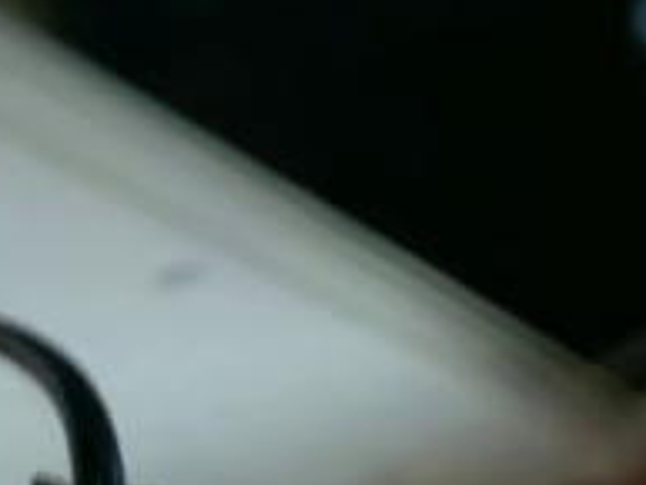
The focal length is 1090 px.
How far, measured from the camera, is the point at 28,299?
620mm

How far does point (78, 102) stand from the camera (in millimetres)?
557

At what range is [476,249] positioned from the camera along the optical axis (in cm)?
80.3

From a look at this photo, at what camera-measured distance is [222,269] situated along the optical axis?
660 mm

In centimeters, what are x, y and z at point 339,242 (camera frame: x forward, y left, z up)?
(71.7, -0.8, 0.1)

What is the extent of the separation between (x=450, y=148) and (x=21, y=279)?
28.8 centimetres

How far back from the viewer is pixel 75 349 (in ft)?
2.192

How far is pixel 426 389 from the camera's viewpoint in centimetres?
83.6

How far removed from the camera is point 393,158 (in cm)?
71.0

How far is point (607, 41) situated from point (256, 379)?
31.4 centimetres

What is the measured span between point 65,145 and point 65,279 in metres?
0.102

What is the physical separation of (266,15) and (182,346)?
226mm

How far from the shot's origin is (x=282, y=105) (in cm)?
64.6

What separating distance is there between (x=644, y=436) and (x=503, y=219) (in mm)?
340

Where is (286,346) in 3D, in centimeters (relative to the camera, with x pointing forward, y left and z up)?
(73.9, 2.7, -6.8)

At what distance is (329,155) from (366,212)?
65 mm

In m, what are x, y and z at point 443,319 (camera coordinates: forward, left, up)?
(0.795, -0.080, -0.052)

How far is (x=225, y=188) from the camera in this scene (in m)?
0.640
